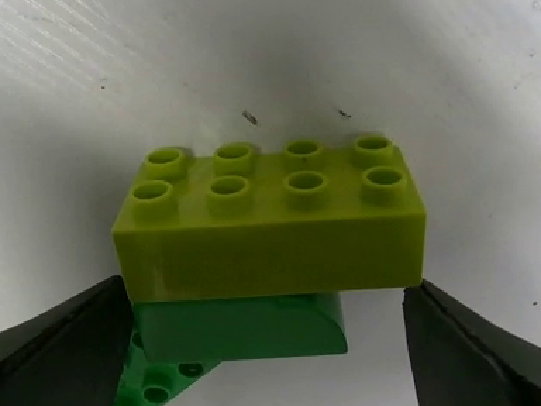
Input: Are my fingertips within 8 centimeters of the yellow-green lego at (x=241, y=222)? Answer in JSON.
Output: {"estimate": true}
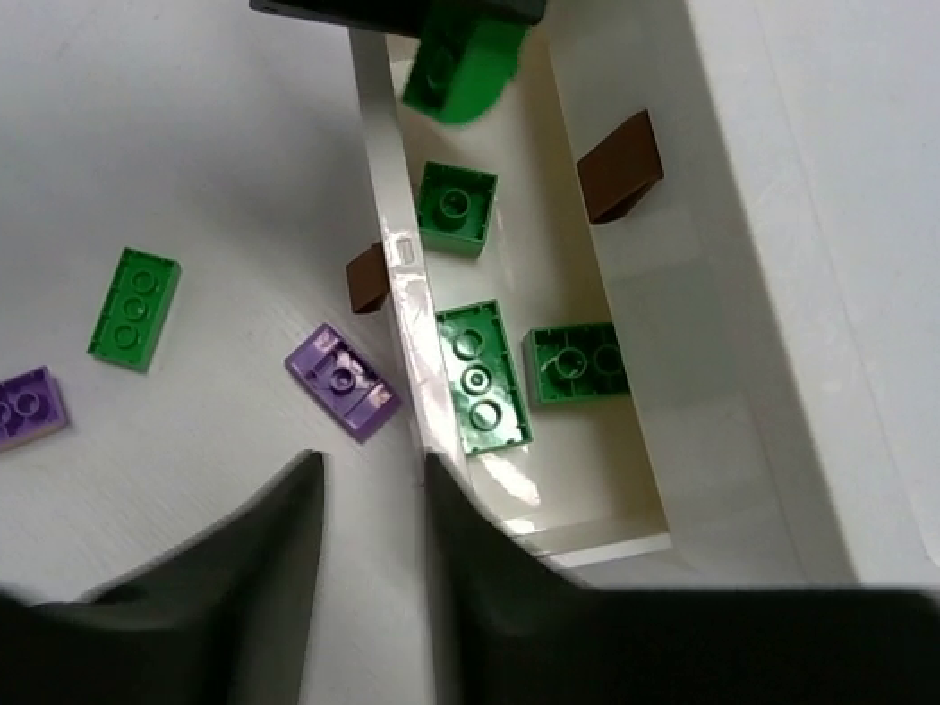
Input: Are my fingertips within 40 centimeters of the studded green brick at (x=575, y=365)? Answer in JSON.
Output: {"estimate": true}
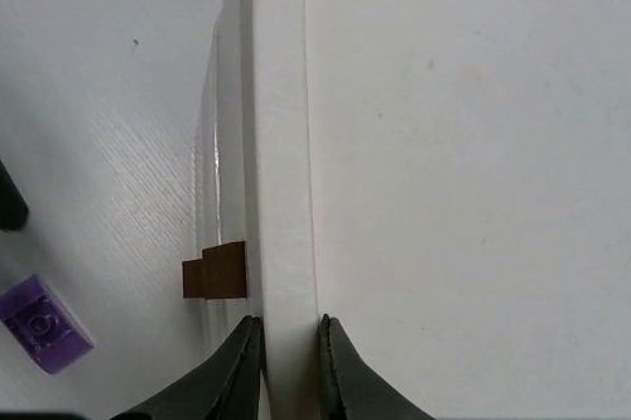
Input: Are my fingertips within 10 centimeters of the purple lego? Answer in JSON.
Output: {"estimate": false}
